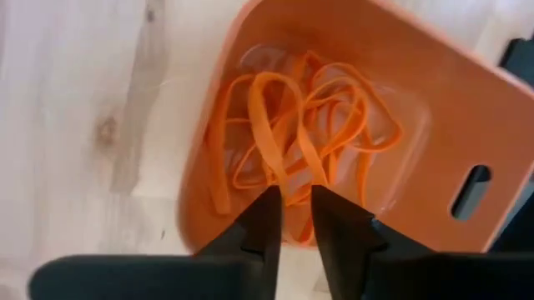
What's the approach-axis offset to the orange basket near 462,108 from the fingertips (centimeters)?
4.5 centimeters.
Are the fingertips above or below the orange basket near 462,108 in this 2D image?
Below.
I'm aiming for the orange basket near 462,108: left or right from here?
Right.
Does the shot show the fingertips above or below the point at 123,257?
Above.
